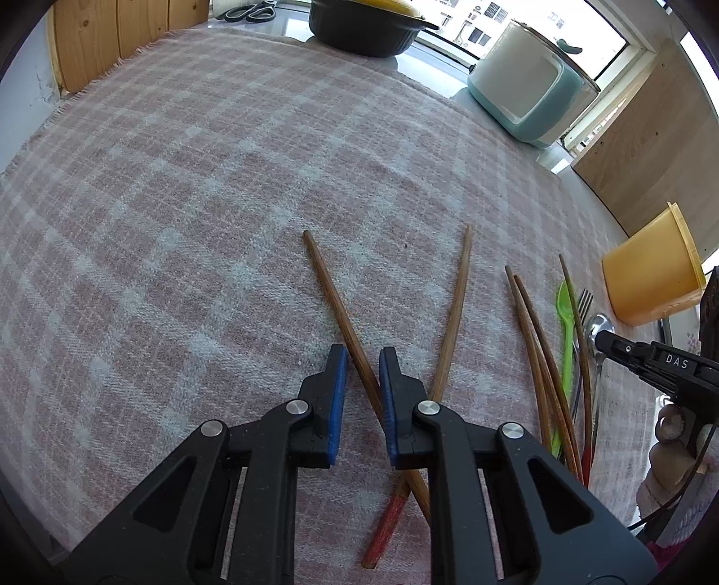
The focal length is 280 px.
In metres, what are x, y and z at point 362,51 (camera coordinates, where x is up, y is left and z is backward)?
(0.301, -0.003, -0.264)

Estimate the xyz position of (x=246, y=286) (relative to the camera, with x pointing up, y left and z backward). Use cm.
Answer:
(-0.1, 5.4, -12.5)

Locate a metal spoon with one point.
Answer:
(597, 328)

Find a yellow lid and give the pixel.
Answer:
(392, 6)

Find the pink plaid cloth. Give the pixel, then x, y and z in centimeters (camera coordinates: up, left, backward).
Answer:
(202,202), at (4.6, 8.9, -13.3)

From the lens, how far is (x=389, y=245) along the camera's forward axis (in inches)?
6.27

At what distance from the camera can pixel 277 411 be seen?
0.241 feet

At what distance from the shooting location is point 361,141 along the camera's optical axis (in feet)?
0.62

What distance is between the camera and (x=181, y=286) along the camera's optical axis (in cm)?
11.4

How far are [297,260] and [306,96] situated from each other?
158 millimetres

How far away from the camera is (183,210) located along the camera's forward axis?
0.13 m

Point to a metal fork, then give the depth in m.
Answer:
[584, 303], 0.198 m

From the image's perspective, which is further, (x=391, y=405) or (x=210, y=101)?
(x=210, y=101)

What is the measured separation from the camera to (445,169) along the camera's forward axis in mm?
206

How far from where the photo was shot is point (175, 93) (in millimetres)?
158

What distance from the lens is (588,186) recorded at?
0.37m

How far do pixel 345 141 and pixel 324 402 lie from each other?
0.17 metres

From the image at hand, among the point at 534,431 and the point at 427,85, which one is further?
the point at 427,85

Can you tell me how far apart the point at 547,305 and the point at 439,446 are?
0.608 ft

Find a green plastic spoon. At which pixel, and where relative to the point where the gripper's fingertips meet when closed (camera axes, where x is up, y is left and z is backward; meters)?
(567, 324), offset (0.001, -0.172, -0.051)

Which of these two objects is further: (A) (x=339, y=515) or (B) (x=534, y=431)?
(B) (x=534, y=431)

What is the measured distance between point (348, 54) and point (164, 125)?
0.780ft
